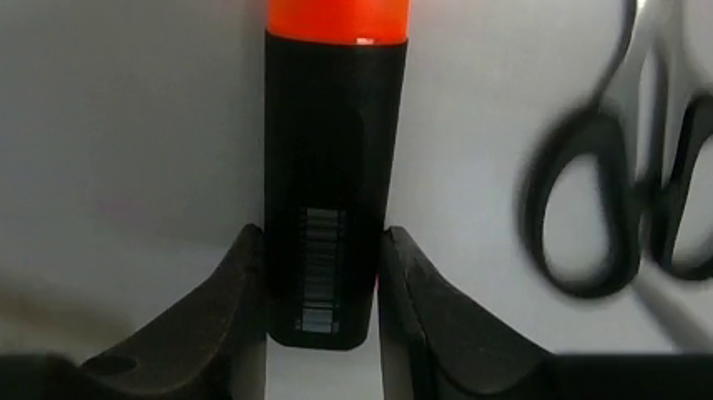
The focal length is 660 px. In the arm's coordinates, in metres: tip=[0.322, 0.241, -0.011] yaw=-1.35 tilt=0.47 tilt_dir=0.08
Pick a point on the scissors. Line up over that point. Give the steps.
Scissors: at (650, 171)
Where the gripper would land: (325, 241)
Gap right in the picture ~ 0.077 m
Gap up in the picture ~ 0.013 m
Picture right, in the arm's axes = (cos(yaw), sin(yaw)) = (cos(-1.35), sin(-1.35)) = (0.219, -0.976)
Picture up, in the arm's axes = (-sin(yaw), cos(yaw)) = (0.976, 0.219)
Move = gap right * picture right + gap up * picture up = 0.077 * (0.219, -0.976) + 0.013 * (0.976, 0.219) = (0.030, -0.072) m
Goal = tip + move = (0.322, 0.241) + (0.030, -0.072) = (0.352, 0.169) m
Length of the move = sqrt(0.030**2 + (-0.072)**2) = 0.078 m
Lined up to begin with (within 0.02 m)? 0.078 >= 0.02, so no
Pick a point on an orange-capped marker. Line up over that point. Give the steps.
Orange-capped marker: at (329, 110)
Where the gripper would land: (325, 241)
Gap right in the picture ~ 0.000 m
Gap up in the picture ~ 0.037 m
Picture right, in the arm's axes = (cos(yaw), sin(yaw)) = (cos(-1.35), sin(-1.35)) = (0.219, -0.976)
Picture up, in the arm's axes = (-sin(yaw), cos(yaw)) = (0.976, 0.219)
Move = gap right * picture right + gap up * picture up = 0.000 * (0.219, -0.976) + 0.037 * (0.976, 0.219) = (0.036, 0.008) m
Goal = tip + move = (0.322, 0.241) + (0.036, 0.008) = (0.358, 0.249) m
Length of the move = sqrt(0.036**2 + 0.008**2) = 0.037 m
Lined up to begin with (within 0.02 m)? 0.037 >= 0.02, so no
